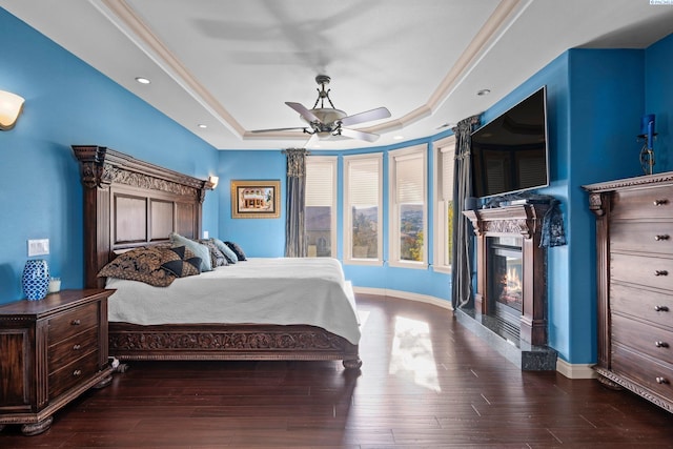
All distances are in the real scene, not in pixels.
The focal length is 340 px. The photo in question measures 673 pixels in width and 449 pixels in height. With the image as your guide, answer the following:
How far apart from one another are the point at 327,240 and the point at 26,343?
187 inches

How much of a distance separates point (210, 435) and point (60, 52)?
3038mm

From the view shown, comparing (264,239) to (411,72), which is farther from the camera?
(264,239)

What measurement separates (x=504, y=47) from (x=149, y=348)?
12.6ft

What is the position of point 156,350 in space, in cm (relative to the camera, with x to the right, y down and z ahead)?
(-155, 108, 296)

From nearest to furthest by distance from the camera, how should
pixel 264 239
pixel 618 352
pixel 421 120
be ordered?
1. pixel 618 352
2. pixel 421 120
3. pixel 264 239

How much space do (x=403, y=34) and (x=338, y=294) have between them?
221 cm

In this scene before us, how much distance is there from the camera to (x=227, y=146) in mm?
6035

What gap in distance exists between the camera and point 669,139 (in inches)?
100

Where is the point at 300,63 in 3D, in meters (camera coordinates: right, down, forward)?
(-0.34, -1.51, 3.24)

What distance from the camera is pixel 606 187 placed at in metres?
2.52

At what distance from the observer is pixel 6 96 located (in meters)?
2.18

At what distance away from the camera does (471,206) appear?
431cm

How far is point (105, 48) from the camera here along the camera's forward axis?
2701 millimetres

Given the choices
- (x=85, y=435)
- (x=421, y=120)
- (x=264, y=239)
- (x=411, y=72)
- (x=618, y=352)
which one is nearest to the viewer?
(x=85, y=435)

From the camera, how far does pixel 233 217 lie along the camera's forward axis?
248 inches

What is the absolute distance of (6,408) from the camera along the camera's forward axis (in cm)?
199

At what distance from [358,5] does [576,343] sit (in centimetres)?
307

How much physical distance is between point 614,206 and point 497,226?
1227mm

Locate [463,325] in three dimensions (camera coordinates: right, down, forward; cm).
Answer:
(153, 122, 417)

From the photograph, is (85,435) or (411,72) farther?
(411,72)

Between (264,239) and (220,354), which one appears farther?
(264,239)

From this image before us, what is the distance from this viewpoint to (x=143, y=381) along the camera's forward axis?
2.74 m
